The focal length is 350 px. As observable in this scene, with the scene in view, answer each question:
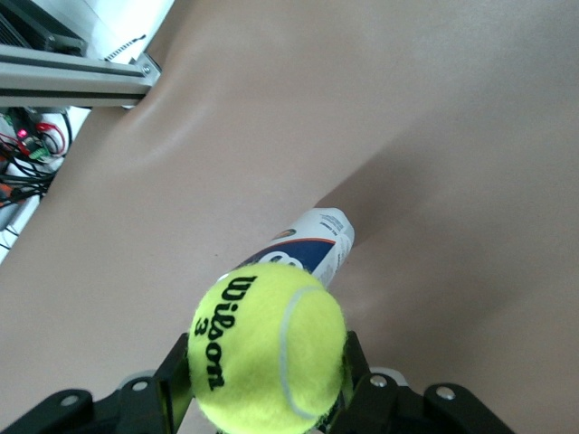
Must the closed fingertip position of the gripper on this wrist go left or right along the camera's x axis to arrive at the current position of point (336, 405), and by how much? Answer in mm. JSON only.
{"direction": "right", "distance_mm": 33}

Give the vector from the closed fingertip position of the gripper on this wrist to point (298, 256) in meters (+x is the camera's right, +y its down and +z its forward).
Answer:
(0.016, -0.028, 0.129)

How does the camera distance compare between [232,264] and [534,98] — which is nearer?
[534,98]

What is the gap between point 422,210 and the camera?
1.341ft

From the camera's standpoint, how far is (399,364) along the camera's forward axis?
0.47 m

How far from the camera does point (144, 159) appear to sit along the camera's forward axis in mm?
501

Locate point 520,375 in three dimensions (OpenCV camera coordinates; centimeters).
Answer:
(28.4, 19.6, 43.1)

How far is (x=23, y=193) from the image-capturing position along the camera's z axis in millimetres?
576

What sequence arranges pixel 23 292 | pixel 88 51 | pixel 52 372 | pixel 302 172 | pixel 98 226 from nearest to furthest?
pixel 302 172 < pixel 88 51 < pixel 98 226 < pixel 23 292 < pixel 52 372

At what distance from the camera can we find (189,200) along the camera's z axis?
0.50 meters

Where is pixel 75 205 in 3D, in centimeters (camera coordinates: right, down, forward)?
(-35.4, -2.1, 56.9)

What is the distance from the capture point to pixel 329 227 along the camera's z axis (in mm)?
365

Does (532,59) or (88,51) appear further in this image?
(88,51)

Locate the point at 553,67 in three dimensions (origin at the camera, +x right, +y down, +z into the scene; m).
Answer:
(0.251, -0.145, 0.334)

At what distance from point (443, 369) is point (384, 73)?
14.89 inches

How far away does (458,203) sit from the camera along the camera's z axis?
1.296ft

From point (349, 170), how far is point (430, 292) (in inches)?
7.17

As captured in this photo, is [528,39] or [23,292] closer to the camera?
[528,39]

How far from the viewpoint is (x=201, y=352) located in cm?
12.1

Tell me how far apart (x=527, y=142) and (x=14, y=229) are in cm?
82.6

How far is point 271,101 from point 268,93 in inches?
0.41

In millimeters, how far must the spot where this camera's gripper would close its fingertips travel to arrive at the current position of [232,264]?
355

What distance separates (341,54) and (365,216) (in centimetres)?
18.8

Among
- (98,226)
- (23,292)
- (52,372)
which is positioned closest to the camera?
(98,226)

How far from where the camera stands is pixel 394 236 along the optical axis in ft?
1.40

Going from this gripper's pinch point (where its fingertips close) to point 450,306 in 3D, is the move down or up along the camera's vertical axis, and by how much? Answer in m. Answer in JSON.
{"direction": "down", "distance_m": 0.050}

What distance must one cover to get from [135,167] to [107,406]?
0.46 meters
